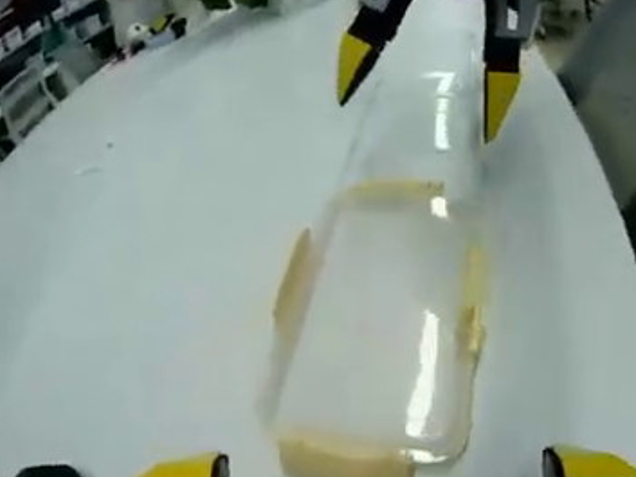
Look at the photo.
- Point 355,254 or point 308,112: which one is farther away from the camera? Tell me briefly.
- Of point 355,254 and point 308,112, the one with the larger depth is point 308,112.
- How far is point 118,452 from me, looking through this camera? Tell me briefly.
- The camera sees point 118,452 at a depth of 7.3 inches.
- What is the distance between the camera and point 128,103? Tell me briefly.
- The depth of point 128,103 is 23.8 inches.
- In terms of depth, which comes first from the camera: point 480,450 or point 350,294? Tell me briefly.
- Comparing point 480,450 with point 350,294, the nearer to the camera is point 480,450.
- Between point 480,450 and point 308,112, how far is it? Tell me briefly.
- From point 308,112 to point 480,450 it is 13.8 inches.
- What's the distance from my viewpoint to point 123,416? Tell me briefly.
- Measured from the camera, point 123,416 is 7.9 inches away.
